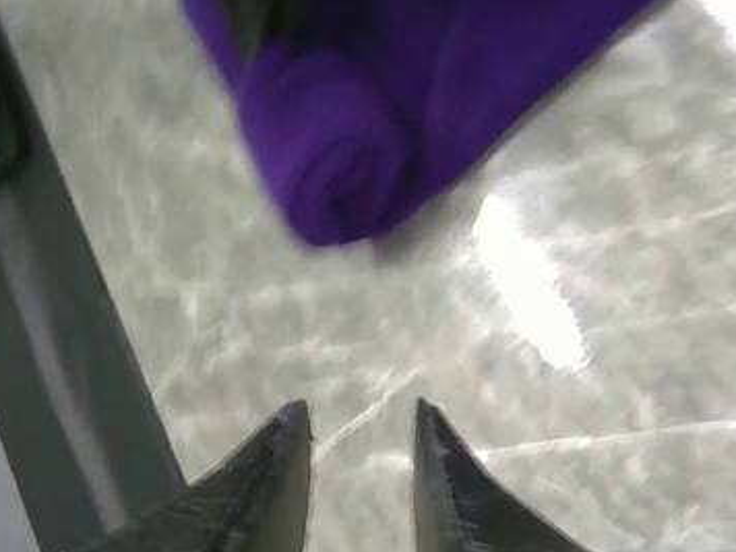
Compared with pixel (732, 534), pixel (348, 87) is farther from the lens by 5.7 cm.
The camera is separated from pixel (133, 280) by 43.7 cm.
In the depth comparison of pixel (706, 1) and pixel (371, 385), the closer one is pixel (706, 1).
Of pixel (476, 550) and pixel (73, 267), the more remote from the camera is pixel (73, 267).
From pixel (348, 87) to pixel (371, 385) it is 12.5 cm.
